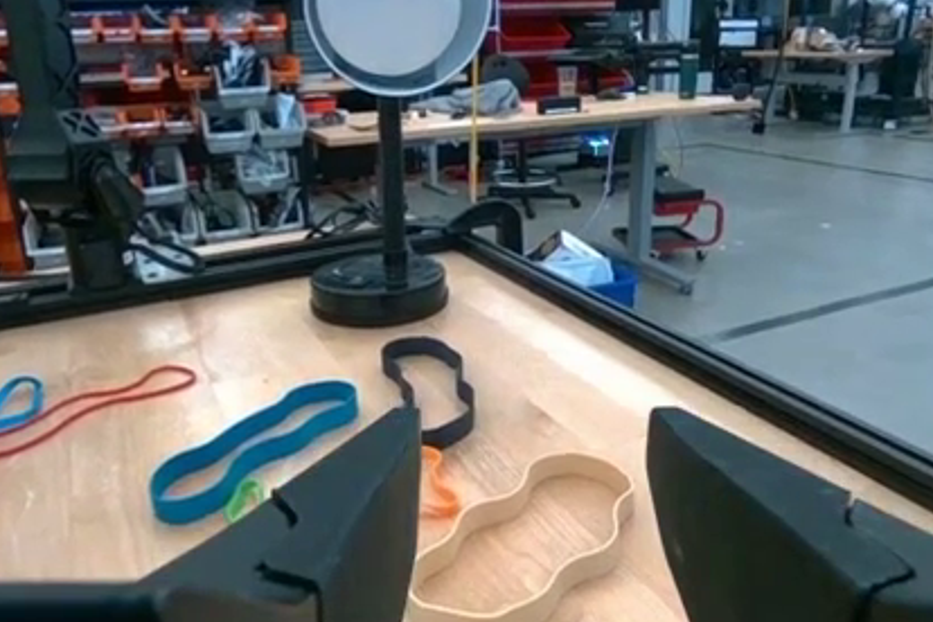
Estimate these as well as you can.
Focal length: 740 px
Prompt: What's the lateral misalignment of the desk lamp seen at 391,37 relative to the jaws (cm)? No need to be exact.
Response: Left by 6 centimetres

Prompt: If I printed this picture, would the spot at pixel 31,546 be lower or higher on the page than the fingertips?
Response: Lower

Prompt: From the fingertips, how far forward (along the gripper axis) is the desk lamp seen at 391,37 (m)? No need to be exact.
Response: Around 0.43 metres

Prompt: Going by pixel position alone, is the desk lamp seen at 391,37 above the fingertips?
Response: Yes

